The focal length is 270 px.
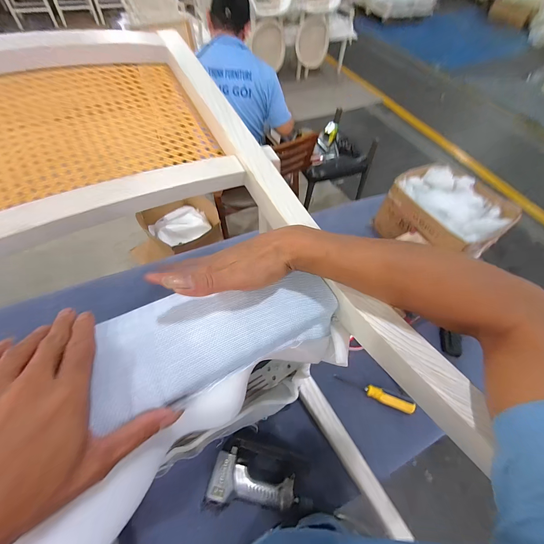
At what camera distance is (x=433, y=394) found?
238 millimetres

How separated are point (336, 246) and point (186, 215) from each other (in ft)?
4.810

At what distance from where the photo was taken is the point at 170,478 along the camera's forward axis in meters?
0.594

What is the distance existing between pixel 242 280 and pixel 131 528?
63.7 cm

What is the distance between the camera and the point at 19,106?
1.205ft

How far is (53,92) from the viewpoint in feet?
1.255

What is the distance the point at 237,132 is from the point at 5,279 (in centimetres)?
209.8

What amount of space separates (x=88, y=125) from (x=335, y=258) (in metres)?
0.389

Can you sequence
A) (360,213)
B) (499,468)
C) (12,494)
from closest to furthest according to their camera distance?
1. (12,494)
2. (499,468)
3. (360,213)

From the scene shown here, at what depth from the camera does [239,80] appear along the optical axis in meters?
1.211

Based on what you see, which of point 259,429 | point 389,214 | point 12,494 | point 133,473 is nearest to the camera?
point 12,494

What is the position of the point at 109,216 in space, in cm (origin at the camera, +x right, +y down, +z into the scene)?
(-102.5, -35.0, 171.4)

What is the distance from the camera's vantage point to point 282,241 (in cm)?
26.3

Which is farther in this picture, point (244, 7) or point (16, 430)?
point (244, 7)

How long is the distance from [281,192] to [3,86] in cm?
41.2

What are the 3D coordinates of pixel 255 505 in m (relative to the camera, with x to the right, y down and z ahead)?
(-0.034, 0.475, 0.554)

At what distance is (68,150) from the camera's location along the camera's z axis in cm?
35.9

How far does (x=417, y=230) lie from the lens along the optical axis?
82.1cm

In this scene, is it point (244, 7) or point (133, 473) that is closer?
point (133, 473)

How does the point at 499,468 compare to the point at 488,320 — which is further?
the point at 488,320

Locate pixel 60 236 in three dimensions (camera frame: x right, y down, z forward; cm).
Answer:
(-130.2, -21.8, 167.5)

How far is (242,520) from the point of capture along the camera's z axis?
54.3cm

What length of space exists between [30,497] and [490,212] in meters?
1.105
